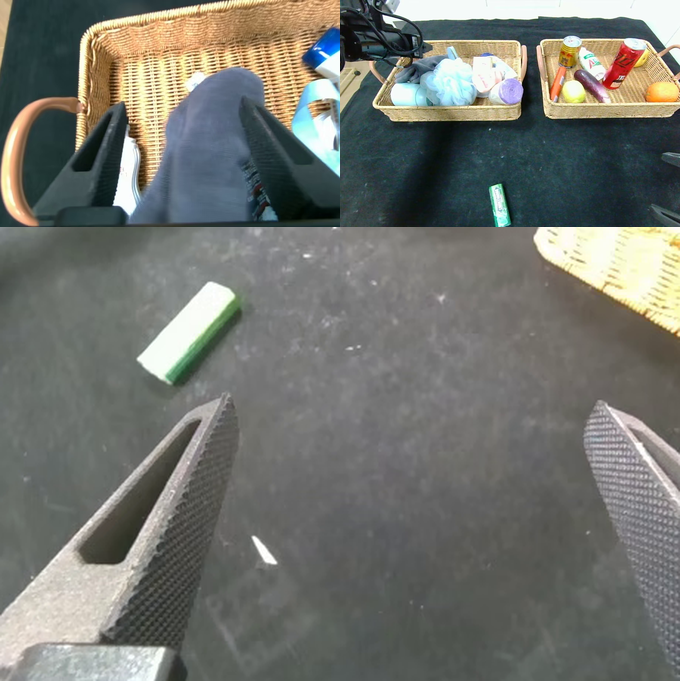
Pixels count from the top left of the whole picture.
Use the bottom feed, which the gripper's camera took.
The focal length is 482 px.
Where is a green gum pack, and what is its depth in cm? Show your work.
Location: (189, 334)
Edge pixels: (154, 374), (231, 289)
Size in pixels = √((231 − 154)² + (374 − 289)²) = 115 px
Real size ≈ 8.4 cm
Depth = focal length × real size / size in pixels = 482 × 8.4 / 115 = 35.2 cm
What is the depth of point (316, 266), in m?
0.375
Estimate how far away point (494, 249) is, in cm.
35.2
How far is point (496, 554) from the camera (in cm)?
25.8
